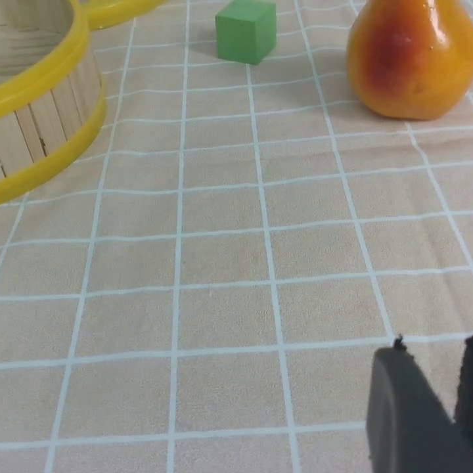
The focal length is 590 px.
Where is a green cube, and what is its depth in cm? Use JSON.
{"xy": [246, 20], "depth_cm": 44.4}
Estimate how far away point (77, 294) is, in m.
0.309
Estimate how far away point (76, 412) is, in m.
0.258
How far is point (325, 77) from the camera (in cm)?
44.6
